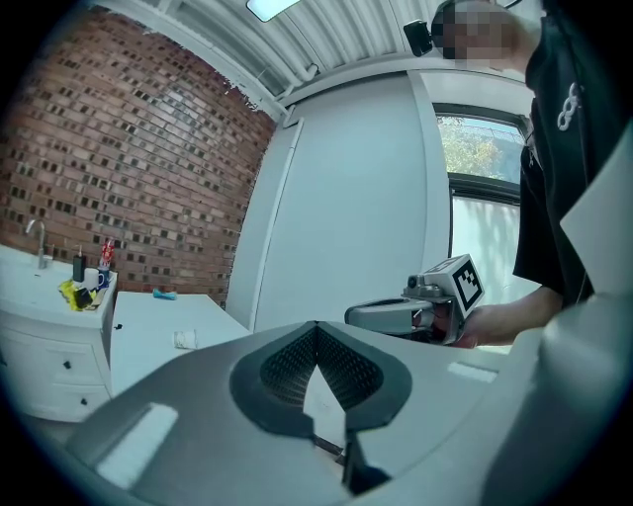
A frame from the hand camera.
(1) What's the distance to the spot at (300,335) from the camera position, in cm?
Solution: about 8.2 cm
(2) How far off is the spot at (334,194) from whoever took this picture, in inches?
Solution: about 31.9 in
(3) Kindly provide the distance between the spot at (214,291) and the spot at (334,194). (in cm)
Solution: about 117.1 cm
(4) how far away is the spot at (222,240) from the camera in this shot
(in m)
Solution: about 1.080 m
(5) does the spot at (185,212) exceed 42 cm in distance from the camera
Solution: yes
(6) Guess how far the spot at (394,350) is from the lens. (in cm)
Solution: about 5.9 cm
